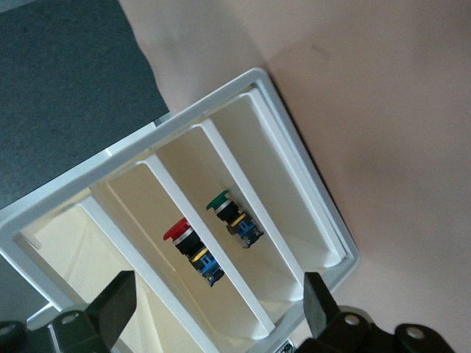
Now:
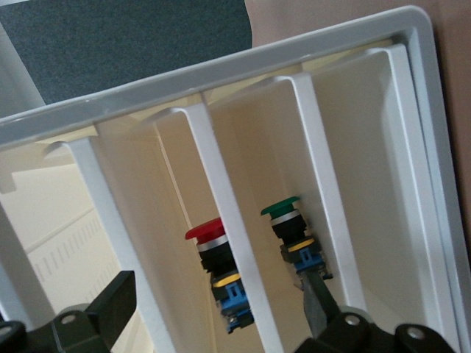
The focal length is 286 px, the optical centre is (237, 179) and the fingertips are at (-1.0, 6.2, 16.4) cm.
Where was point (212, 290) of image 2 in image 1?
[192, 265]
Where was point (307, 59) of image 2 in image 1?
[206, 112]
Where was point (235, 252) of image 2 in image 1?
[200, 234]
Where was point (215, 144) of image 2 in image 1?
[169, 175]
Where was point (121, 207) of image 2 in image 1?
[123, 230]
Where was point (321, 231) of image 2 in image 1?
[248, 208]
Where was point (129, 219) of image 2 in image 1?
[130, 237]
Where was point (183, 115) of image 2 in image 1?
[144, 164]
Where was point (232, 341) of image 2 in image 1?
[214, 290]
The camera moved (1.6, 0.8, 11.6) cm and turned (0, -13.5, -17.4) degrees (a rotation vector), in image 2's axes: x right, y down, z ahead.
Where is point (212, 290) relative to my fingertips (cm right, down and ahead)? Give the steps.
In image 1: (192, 265)
Lens distortion: small
Without the rotation = (192, 265) rotated by (0, 13.5, 17.4) degrees = (236, 256)
Disparity in y = 256 − 290 = -34 px
Pixels from centre = 256 − 179 = 77 px
Depth = (focal length × move down − pixels from centre × move ahead) ÷ disparity = (286 × 0.8 − 77 × 11.6) ÷ (-34) = (228.8 − 893.2) ÷ (-34) = -664.4 ÷ (-34) = 19.5 cm
Right of the camera = (x − centre x) × depth ÷ focal length = (212 − 237) × 19.5 ÷ 286 = -1.7 cm
Down from the camera = (y − centre y) × depth ÷ focal length = (290 − 179) × 19.5 ÷ 286 = 7.6 cm
From the fingertips = (right, down, depth) − fingertips = (-1.7, 7.6, 19.5) − (-1.0, 6.2, 16.4) = (-0.7, 1.4, 3.1) cm
Between the fingers? no
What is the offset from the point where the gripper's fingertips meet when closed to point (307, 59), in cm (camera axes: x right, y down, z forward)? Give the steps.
In image 1: (206, 112)
Lens distortion: small
Without the rotation = (206, 112) rotated by (0, 13.5, 17.4) degrees = (294, 115)
Disparity in y = 115 − 59 = 56 px
Pixels from centre = 115 − 179 = -64 px
Depth = (focal length × move down − pixels from centre × move ahead) ÷ disparity = (286 × 0.8 − (-64) × 11.6) ÷ 56 = (228.8 − (-742.4)) ÷ 56 = 971.2 ÷ 56 = 17.3 cm
Right of the camera = (x − centre x) × depth ÷ focal length = (307 − 237) × 17.3 ÷ 286 = 4.2 cm
Down from the camera = (y − centre y) × depth ÷ focal length = (59 − 179) × 17.3 ÷ 286 = -7.3 cm
From the fingertips = (right, down, depth) − fingertips = (4.2, -7.3, 17.3) − (-1.0, 6.2, 16.4) = (5.2, -13.5, 0.9) cm
Between the fingers? no
